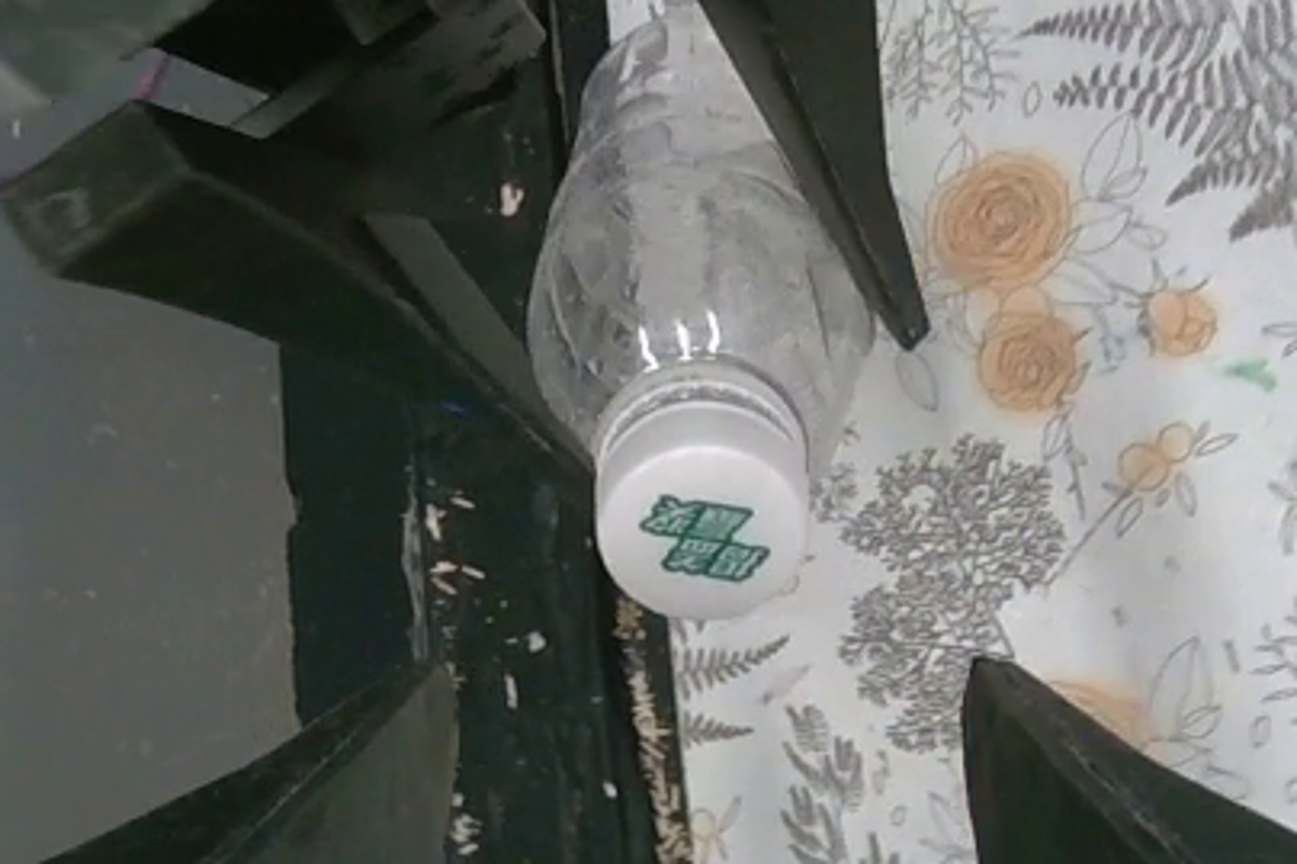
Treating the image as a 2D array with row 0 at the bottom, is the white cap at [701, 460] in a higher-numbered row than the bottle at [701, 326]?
No
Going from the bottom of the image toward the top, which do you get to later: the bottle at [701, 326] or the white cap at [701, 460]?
The bottle
